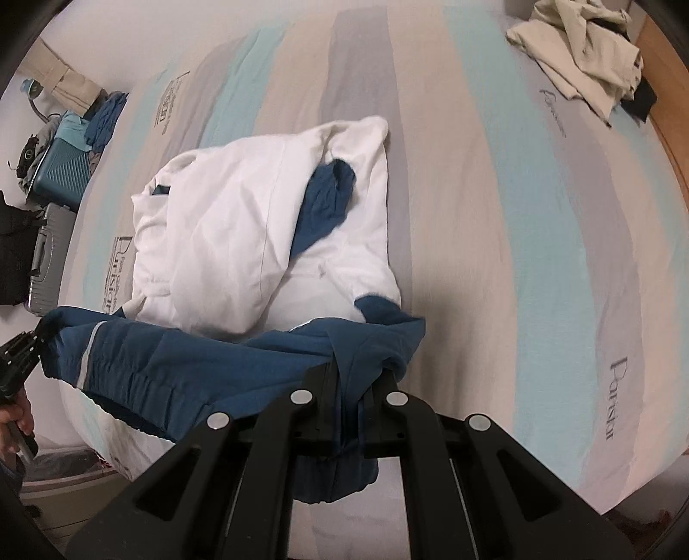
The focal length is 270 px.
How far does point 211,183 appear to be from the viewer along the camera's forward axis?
13.72 inches

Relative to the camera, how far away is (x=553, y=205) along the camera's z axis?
320mm

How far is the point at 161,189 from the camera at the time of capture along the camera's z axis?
0.39m

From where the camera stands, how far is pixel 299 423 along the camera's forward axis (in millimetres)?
67

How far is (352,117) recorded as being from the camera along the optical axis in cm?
40.2

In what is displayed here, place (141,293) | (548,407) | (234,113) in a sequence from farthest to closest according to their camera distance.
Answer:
(234,113), (141,293), (548,407)

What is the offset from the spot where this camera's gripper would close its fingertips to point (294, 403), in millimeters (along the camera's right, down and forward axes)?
(-18, -1, -59)

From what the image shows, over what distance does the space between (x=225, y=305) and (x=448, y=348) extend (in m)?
0.28

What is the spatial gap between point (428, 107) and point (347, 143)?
18.3 centimetres

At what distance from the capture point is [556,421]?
247 mm

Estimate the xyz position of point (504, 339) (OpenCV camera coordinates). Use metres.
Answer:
(0.191, 0.074, 0.291)

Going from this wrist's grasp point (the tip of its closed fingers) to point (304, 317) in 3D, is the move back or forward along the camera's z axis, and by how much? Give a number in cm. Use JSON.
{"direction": "forward", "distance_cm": 19.9}

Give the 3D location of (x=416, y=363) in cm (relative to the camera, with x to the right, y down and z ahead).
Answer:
(7.7, 10.0, 30.4)

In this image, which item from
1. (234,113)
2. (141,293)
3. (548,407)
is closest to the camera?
(548,407)

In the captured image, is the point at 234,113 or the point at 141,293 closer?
the point at 141,293

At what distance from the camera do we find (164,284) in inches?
14.28

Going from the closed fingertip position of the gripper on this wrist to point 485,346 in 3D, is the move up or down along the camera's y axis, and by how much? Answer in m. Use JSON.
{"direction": "down", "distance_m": 0.045}

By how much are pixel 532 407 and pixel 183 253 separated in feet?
1.76

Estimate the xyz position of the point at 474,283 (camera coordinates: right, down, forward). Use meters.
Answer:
(0.154, 0.003, 0.311)

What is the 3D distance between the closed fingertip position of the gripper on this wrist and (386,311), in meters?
0.14

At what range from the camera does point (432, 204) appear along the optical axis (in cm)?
34.3

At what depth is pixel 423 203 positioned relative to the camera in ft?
1.14

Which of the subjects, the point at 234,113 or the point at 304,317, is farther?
the point at 234,113

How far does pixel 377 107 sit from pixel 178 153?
1.507 feet

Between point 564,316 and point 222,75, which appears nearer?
point 564,316

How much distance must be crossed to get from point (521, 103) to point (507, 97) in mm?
32

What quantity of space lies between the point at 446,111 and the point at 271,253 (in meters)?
0.38
